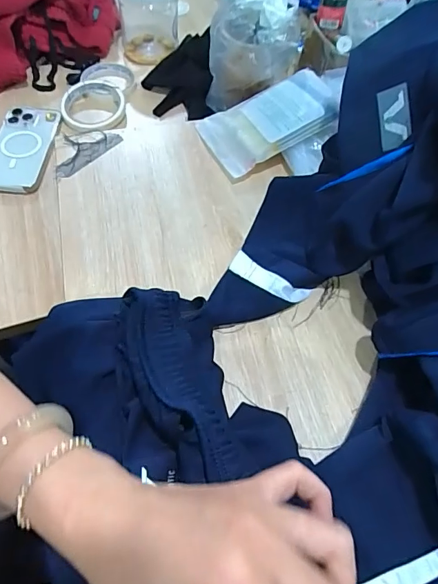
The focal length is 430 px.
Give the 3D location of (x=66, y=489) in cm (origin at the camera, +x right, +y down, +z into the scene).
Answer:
(-7.9, 10.1, 22.7)

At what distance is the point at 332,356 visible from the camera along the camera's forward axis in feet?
1.412

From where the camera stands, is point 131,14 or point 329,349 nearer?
point 329,349

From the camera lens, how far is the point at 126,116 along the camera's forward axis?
0.632 m

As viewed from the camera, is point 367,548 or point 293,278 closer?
point 367,548

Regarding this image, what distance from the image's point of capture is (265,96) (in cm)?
55.6

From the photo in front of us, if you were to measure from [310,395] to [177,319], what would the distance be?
0.478 ft

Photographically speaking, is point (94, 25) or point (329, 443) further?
point (94, 25)

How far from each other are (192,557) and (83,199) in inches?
15.94

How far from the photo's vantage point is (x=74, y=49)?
0.675 metres

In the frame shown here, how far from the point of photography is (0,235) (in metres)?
0.511

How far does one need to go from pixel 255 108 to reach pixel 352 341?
0.318 m

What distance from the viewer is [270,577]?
19.5 cm

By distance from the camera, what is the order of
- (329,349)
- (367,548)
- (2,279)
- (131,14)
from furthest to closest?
1. (131,14)
2. (2,279)
3. (329,349)
4. (367,548)

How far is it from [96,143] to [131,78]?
0.705 feet

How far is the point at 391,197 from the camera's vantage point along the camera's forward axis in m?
0.379

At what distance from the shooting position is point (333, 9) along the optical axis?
1.998 ft

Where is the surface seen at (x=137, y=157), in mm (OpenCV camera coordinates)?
(-104, -172, 533)

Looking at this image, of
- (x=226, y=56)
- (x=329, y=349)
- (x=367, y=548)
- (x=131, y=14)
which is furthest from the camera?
(x=131, y=14)

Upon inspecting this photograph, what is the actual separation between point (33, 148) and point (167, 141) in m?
0.190

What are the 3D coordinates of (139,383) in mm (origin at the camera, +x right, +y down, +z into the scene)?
(-62, 70, 341)

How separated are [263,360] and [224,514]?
0.712ft

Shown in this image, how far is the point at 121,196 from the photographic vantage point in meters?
0.499
